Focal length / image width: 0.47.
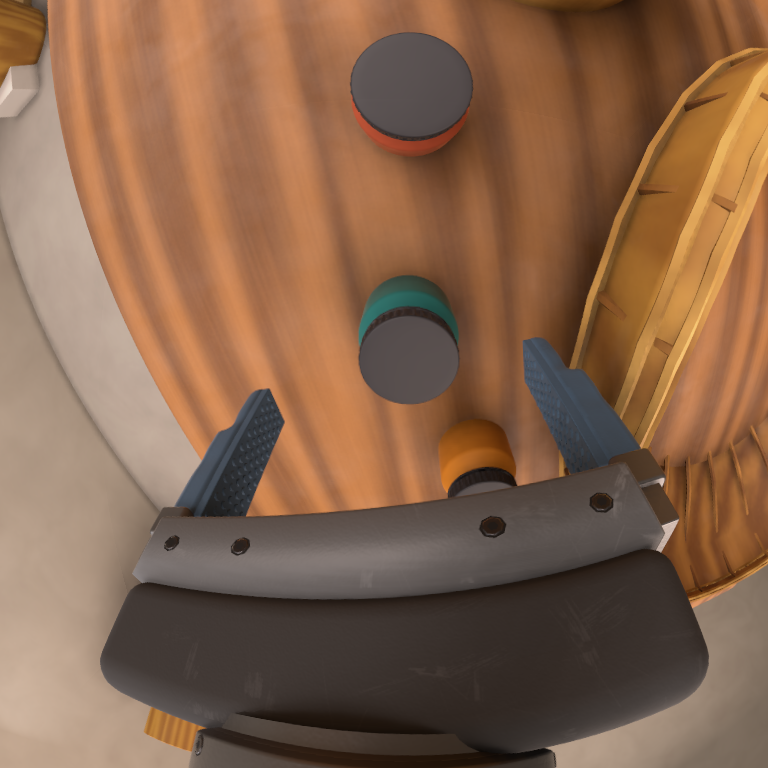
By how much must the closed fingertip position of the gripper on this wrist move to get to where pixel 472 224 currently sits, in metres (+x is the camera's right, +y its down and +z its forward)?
(0.047, -0.093, 0.038)

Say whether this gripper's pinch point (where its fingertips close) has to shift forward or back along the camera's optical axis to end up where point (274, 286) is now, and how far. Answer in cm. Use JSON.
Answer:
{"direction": "forward", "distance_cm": 6.4}

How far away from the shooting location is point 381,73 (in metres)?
0.106

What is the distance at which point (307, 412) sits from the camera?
0.269 meters

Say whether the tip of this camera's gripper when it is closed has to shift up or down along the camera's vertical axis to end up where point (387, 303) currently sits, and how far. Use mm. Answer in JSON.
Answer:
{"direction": "up", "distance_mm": 41}

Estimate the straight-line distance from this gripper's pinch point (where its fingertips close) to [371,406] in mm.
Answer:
111

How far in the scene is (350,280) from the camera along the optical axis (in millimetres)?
215

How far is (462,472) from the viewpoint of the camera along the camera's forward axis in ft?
0.769

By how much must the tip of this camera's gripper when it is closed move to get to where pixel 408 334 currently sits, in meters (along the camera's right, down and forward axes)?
(0.007, -0.023, 0.012)

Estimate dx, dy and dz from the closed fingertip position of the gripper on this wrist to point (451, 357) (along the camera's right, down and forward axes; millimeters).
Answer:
(28, -13, 17)

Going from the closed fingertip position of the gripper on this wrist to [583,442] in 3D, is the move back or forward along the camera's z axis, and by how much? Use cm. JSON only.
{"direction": "back", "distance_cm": 6.8}

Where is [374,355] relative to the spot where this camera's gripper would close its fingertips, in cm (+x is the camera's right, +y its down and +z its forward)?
(-0.9, -1.4, 1.8)

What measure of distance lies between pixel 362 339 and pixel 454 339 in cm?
4.5

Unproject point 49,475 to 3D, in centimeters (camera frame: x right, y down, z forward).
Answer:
(-138.3, 37.8, 101.3)

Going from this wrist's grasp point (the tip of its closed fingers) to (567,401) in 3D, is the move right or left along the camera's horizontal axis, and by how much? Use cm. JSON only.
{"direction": "right", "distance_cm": 5.1}

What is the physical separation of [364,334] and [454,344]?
1.78 inches

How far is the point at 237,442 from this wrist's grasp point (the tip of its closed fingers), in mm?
69

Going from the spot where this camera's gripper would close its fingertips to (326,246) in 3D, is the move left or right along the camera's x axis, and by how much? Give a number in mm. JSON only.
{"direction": "left", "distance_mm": 39}

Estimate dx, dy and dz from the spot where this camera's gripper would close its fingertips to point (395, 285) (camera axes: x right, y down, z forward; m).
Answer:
(0.002, -0.054, 0.041)

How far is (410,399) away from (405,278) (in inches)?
2.84
